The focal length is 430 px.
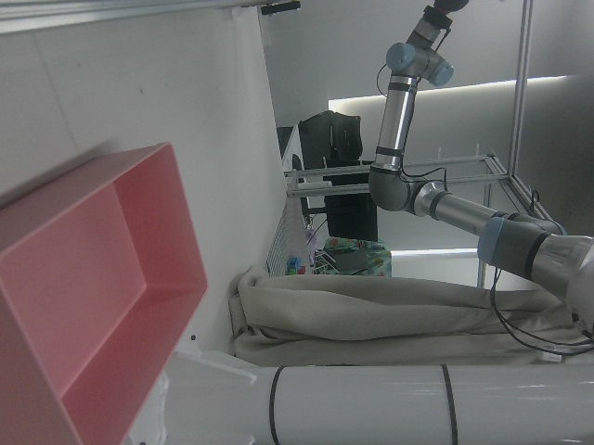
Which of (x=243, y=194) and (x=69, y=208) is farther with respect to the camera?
(x=243, y=194)

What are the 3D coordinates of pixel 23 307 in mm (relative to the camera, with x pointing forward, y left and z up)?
(448, 289, -91)

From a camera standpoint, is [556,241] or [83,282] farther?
[556,241]

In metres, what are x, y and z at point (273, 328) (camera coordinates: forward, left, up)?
(1.076, 0.065, -0.273)

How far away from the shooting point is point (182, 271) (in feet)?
2.207

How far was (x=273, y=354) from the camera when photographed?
1.045 m

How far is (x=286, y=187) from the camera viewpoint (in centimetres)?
187.4

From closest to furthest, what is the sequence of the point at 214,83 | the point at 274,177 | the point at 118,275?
the point at 118,275, the point at 214,83, the point at 274,177

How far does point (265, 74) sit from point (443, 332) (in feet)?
3.646

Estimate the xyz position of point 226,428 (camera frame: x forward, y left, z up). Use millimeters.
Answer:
(664, 112, -323)

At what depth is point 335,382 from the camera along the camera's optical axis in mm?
663

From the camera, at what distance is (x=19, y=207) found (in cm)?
41.7

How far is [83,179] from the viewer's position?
1.539ft

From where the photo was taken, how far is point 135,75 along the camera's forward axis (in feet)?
2.295

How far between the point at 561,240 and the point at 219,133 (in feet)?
2.674

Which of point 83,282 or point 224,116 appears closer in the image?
point 83,282

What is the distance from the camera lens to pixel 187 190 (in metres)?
0.868

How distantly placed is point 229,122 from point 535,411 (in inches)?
36.95

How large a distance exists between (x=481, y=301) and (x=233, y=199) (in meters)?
0.688

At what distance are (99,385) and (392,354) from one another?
702 millimetres

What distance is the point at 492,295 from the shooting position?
42.24 inches

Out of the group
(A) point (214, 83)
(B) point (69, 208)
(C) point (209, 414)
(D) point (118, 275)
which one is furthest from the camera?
(A) point (214, 83)

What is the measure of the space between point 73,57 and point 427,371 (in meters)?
0.673
